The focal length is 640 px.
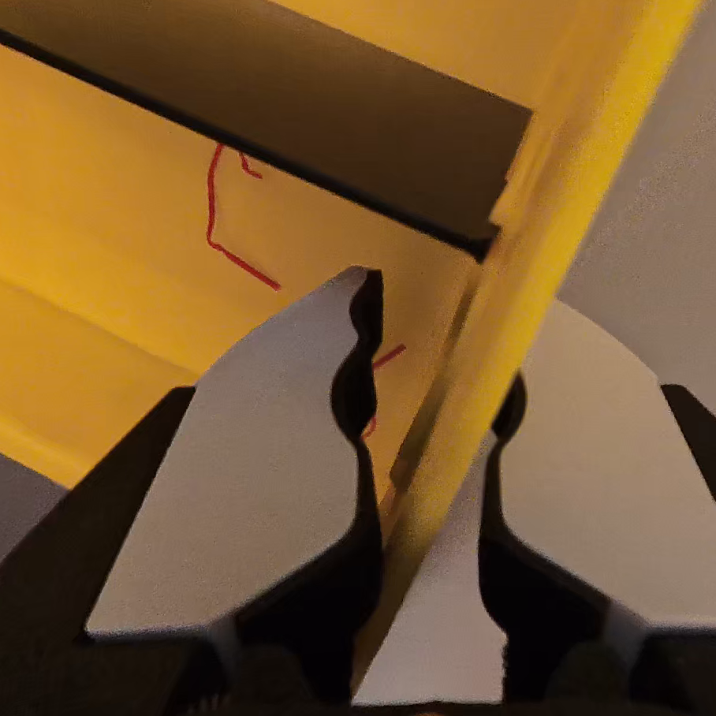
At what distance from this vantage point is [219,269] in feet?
0.658

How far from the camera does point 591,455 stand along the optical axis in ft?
0.266

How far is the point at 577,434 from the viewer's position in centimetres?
8.4

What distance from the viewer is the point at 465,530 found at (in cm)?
22.4

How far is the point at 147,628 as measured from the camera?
0.069 meters

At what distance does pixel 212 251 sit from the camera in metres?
0.199

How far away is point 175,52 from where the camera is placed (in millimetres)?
112

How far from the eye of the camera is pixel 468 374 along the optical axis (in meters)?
0.085

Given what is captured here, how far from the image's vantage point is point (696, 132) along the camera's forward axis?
129mm
